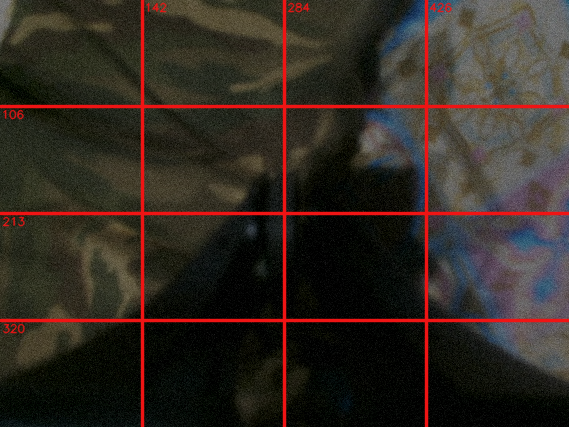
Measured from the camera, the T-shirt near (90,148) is 14.2 cm away.
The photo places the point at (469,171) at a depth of 17.0 cm.
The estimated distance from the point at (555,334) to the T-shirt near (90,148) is 27.1 cm.
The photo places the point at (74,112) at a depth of 14.2 cm.
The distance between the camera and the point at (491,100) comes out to 16.4 cm.
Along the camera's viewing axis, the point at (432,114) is 16.4 cm out.
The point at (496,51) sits 16.0 cm from the camera.
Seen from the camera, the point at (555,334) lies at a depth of 19.1 cm.
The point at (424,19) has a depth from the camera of 15.6 cm.
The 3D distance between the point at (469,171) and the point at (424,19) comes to 7.9 cm.
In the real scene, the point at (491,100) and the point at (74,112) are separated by 19.9 cm, point to point.
